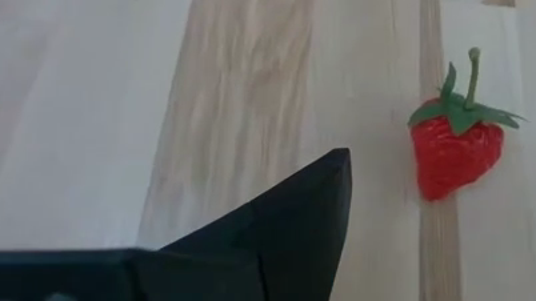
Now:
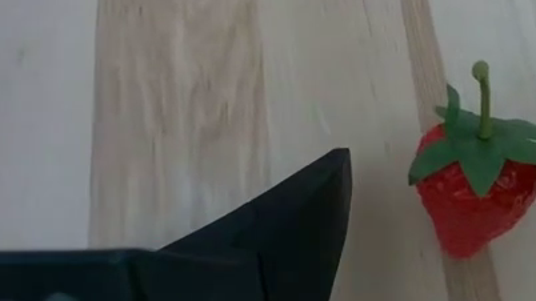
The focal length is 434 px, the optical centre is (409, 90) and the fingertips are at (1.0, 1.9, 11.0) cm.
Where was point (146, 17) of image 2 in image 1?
out of view
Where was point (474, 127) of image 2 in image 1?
[461, 99]
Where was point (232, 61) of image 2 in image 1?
[289, 29]
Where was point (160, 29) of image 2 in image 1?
out of view
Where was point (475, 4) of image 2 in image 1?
[475, 26]
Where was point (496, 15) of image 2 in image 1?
[490, 37]
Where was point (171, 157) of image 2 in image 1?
[231, 89]
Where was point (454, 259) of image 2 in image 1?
[428, 201]
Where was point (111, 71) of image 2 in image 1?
[199, 18]
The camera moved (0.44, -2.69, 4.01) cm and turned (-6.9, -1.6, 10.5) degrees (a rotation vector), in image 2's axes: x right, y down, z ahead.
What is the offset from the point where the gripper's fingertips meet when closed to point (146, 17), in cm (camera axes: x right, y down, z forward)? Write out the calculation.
Same point in image 1: out of view, so can't triangulate
Depth ≈ 12.9 cm
Right of the camera = (x - centre x) · depth / focal length = (146 - 409) · 12.9 / 434 = -7.8 cm
Down from the camera = (y - centre y) · depth / focal length = (17 - 90) · 12.9 / 434 = -2.2 cm
From the fingertips = (right, down, depth) - fingertips = (-7.8, -2.2, 12.9) - (1.0, 1.9, 11.0) = (-8.8, -4.1, 1.9) cm
Between the fingers? no
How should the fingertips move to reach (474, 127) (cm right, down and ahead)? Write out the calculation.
Same point in image 1: (461, 99)
Lens distortion: small
Without the rotation = (461, 99) rotated by (6.9, 1.6, -10.5) degrees = (470, 36)
Shift in y = 36 - 127 = -91 px
Pixels from centre = 36 - 90 = -54 px
Depth = (focal length · move down - pixels from centre · move ahead) / shift = (434 · (-2.69) - (-54) · 4.01) / (-91) = (-1167.46 - (-216.54)) / (-91) = -950.92 / (-91) = 10.4 cm
Right of the camera = (x - centre x) · depth / focal length = (474 - 409) · 10.4 / 434 = 1.6 cm
Down from the camera = (y - centre y) · depth / focal length = (127 - 90) · 10.4 / 434 = 0.9 cm
From the fingertips = (right, down, depth) - fingertips = (1.6, 0.9, 10.4) - (1.0, 1.9, 11.0) = (0.6, -1.0, -0.6) cm
Between the fingers? maybe
